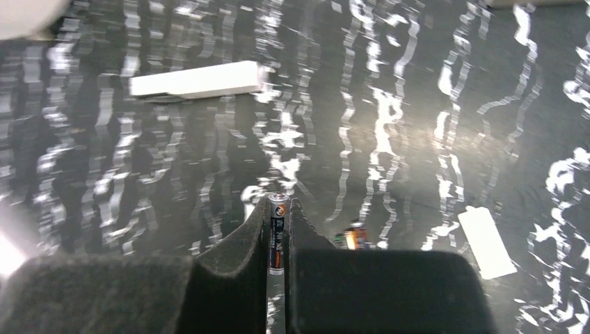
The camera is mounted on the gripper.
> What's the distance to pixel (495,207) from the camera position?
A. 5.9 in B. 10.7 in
B
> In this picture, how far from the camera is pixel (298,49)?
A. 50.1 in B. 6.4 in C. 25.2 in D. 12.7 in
D
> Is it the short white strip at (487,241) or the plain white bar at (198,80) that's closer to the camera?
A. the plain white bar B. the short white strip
B
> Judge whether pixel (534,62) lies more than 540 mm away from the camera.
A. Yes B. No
B
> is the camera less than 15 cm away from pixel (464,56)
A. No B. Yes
A
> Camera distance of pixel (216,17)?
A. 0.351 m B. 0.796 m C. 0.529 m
A
